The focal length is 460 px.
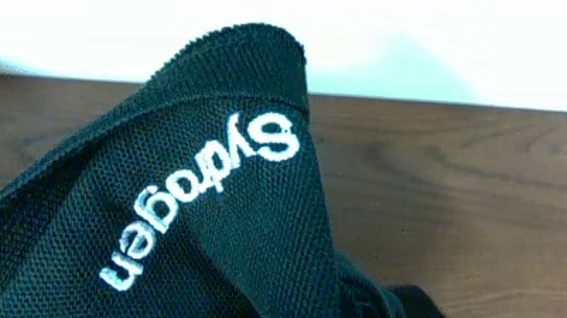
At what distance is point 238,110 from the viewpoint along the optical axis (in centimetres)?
9.7

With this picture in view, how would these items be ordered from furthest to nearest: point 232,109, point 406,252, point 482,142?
1. point 482,142
2. point 406,252
3. point 232,109

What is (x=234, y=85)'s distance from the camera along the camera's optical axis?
0.097m

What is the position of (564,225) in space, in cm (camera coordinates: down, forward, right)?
(7.5, 50.1, 32.0)

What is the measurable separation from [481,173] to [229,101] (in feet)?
1.647

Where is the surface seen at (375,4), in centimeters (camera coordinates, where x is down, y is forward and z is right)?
(-15.1, 44.5, 9.0)

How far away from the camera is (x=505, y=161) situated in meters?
0.538

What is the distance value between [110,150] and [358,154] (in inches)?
18.28

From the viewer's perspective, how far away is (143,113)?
103 millimetres

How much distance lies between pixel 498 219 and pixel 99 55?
505 millimetres

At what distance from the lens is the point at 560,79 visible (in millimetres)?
513

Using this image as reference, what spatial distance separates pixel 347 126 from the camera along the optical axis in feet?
1.860

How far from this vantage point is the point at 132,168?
4.08 inches

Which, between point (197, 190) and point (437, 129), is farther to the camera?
point (437, 129)

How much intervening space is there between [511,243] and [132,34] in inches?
18.96

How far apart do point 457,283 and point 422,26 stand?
27.3 cm

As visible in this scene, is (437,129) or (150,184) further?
(437,129)

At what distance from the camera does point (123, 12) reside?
19.25 inches

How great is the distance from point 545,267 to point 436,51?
0.264 metres

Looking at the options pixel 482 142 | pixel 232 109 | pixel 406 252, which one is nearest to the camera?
pixel 232 109

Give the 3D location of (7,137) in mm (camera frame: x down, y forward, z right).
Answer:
(-26, 576, -336)

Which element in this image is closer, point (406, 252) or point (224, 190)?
point (224, 190)

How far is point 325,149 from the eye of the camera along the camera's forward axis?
0.554 metres
